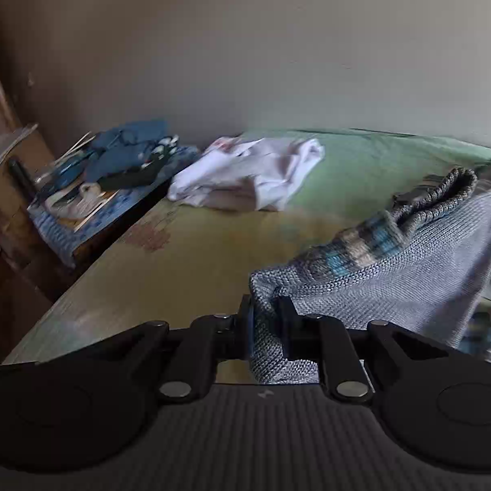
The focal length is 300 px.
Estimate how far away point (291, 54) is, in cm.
55.7
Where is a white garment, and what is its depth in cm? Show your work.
Location: (239, 172)
Edges: (177, 174), (307, 174)
Apparent span = 307 - 177 = 130 px
Real span ≈ 23.4 cm
Distance = focal length · real span / apparent span = 300 · 23.4 / 130 = 54.0 cm
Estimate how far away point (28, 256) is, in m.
1.14
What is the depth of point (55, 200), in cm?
73.6
